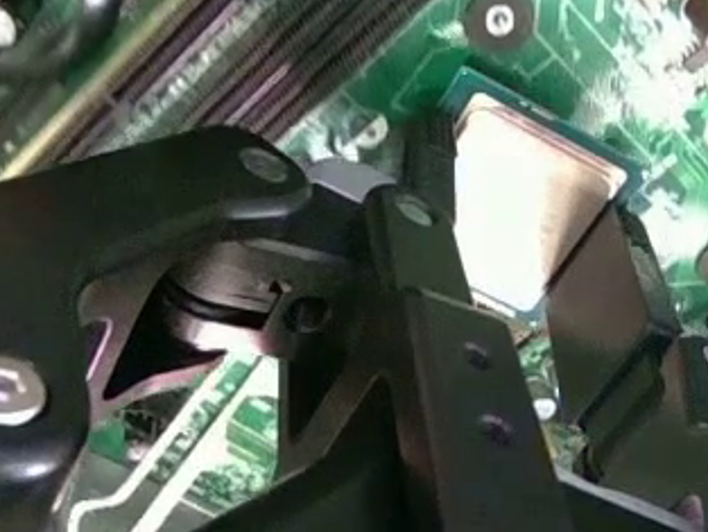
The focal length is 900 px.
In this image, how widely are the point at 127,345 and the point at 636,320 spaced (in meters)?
0.071

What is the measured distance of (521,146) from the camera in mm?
146

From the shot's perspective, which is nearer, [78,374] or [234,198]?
[78,374]

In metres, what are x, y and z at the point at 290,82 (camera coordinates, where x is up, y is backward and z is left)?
(0.030, -0.149, 0.010)

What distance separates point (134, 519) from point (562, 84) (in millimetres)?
116

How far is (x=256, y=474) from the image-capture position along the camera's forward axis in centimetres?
21.0

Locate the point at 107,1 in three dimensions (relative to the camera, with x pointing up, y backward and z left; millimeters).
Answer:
(31, -108, 29)

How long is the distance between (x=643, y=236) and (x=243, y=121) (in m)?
0.070

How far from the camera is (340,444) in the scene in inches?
3.29

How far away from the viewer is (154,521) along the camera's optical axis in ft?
0.584

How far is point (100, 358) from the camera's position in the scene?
9.8 cm

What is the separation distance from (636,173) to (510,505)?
3.62 inches

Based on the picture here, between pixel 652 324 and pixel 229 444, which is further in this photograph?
pixel 229 444

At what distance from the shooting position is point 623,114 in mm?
161

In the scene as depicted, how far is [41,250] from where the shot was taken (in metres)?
0.084

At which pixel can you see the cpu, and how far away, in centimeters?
(530,186), 15.0 centimeters

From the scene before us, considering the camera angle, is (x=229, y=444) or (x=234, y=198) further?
(x=229, y=444)

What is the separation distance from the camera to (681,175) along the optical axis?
0.557 ft
